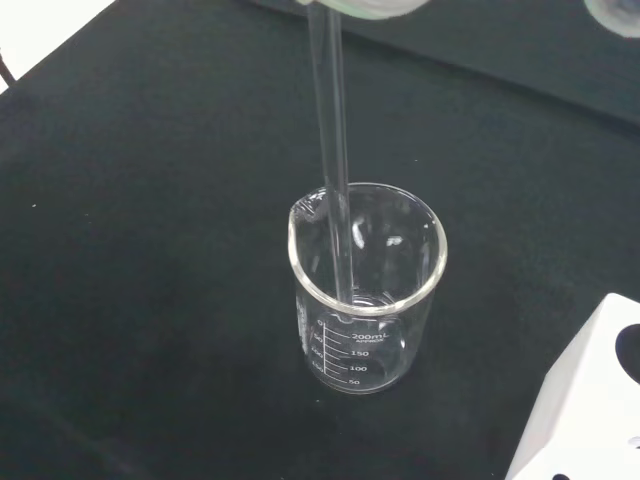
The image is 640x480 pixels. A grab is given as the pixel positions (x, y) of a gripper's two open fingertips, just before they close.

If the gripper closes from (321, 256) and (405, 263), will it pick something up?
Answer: No

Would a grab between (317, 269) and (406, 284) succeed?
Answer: No

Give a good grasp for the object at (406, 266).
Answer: [[267, 264], [460, 285]]

